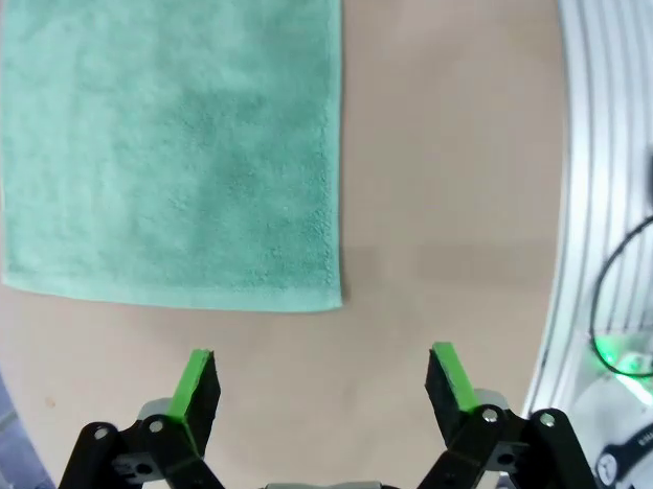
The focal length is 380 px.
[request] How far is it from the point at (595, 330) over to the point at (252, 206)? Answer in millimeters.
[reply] About 418mm.
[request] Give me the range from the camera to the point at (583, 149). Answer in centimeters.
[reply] About 33cm.
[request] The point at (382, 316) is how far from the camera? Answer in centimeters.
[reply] About 26cm.
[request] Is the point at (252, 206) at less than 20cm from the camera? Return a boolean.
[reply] False
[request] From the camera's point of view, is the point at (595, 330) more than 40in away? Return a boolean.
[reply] False
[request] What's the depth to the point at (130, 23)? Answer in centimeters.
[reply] About 23cm.
